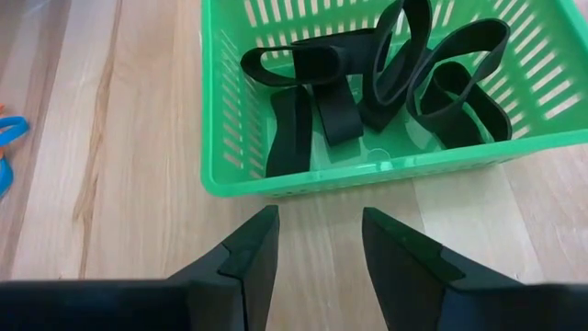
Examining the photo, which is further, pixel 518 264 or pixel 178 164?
pixel 178 164

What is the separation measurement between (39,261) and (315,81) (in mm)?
189

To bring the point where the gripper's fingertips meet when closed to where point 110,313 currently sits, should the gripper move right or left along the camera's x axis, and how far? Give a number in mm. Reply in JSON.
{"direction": "left", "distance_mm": 33}

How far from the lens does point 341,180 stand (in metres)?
0.109

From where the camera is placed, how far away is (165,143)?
187 millimetres

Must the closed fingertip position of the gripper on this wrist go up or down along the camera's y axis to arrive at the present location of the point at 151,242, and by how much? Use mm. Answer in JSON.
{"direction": "down", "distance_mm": 24}

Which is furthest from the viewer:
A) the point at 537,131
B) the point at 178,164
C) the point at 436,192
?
the point at 178,164

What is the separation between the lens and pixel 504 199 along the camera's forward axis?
14.7 cm

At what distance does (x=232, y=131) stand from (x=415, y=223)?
0.101 metres

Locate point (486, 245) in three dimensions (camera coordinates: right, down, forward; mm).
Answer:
(91, 38, 142)

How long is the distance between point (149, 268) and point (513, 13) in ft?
0.731

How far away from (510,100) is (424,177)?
0.054 meters

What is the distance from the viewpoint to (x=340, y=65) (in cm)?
14.3

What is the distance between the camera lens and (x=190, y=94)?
7.79 inches

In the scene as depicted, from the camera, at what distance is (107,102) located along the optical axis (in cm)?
20.6

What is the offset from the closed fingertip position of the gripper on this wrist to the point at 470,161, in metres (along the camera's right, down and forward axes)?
(0.055, -0.021, 0.002)

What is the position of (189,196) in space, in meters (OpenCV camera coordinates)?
(-0.062, 0.017, 0.173)

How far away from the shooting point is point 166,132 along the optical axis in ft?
0.623

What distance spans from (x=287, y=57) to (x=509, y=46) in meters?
0.117

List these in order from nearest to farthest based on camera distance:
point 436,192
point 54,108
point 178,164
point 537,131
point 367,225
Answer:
point 367,225, point 537,131, point 436,192, point 178,164, point 54,108

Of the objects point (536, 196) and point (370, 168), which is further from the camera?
point (536, 196)

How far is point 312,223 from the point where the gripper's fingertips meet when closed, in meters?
0.049

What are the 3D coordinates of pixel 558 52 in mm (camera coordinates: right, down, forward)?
(106, -46, 119)

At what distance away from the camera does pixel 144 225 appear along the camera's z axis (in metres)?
0.170

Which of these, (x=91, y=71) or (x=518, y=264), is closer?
(x=518, y=264)

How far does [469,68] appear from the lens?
0.152m

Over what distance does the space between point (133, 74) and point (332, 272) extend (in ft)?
0.621
